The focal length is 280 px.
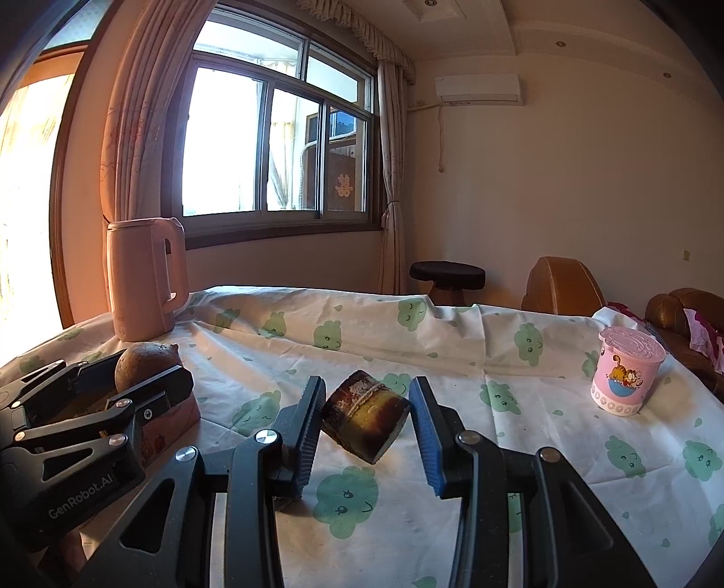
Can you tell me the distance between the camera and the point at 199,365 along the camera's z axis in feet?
1.067

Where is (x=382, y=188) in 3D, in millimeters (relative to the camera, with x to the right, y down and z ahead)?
(151, -1064, 2239)

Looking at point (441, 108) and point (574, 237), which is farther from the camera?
point (441, 108)

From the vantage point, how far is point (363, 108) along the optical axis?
200.3 cm

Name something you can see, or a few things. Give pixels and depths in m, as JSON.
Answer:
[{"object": "browned fruit chunk", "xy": [365, 415], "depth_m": 0.097}]

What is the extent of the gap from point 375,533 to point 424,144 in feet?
9.071

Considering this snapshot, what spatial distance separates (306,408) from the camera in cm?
9.4

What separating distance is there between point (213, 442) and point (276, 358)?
163mm

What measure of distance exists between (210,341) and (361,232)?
1895 mm

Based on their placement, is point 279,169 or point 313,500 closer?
point 313,500

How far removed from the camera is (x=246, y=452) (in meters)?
0.068

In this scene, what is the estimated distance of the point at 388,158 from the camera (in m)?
2.060

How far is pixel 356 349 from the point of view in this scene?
14.91 inches

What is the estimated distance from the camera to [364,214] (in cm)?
224.7

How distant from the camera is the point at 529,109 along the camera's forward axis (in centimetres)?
159.7

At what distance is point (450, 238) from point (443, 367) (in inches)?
89.08

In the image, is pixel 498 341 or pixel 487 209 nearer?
pixel 498 341

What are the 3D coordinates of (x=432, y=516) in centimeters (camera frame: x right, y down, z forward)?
(4.6, 13.9, 14.7)
